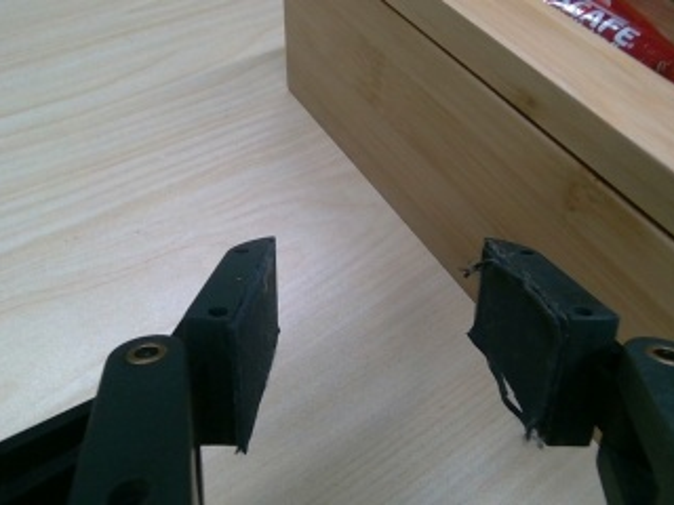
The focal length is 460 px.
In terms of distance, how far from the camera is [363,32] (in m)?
0.153

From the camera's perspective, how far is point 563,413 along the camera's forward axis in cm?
7.6

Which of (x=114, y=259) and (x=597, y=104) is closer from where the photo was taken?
(x=597, y=104)

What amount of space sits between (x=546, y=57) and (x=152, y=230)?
0.145m

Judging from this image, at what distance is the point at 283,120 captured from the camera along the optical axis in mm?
214

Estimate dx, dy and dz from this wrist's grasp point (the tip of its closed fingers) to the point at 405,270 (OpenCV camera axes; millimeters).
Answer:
(15, -1, 60)

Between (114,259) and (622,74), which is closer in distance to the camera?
(622,74)

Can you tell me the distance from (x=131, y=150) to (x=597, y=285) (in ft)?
0.609

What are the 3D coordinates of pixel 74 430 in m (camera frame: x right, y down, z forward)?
(-0.036, 0.025, 0.063)

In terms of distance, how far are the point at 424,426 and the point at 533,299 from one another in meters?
0.079

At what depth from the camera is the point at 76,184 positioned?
18.9 cm

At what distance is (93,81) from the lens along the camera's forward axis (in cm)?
22.5

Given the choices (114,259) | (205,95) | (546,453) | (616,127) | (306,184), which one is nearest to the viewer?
(616,127)

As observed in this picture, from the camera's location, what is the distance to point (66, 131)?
0.205m

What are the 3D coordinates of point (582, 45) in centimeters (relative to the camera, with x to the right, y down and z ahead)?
(5.8, -4.9, 10.7)

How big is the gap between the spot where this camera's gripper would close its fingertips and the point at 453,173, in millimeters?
52

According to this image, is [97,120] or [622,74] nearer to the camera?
[622,74]

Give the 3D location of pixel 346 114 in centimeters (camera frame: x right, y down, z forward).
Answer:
(0.4, -5.6, 18.7)

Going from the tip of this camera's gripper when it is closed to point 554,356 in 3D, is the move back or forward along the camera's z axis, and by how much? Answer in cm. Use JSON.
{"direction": "back", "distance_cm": 4.0}

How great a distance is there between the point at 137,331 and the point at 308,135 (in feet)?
0.366

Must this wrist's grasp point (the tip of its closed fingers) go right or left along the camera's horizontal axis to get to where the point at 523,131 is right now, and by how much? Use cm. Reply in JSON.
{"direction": "right", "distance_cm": 3.6}

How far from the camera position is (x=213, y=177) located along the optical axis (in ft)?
0.635

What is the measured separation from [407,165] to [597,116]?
76 millimetres

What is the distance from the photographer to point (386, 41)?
0.472 ft

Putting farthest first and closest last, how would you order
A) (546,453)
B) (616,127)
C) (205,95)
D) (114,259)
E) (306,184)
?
1. (205,95)
2. (306,184)
3. (114,259)
4. (546,453)
5. (616,127)

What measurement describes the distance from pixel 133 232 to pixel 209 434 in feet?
0.404

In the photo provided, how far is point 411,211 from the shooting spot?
0.177 m
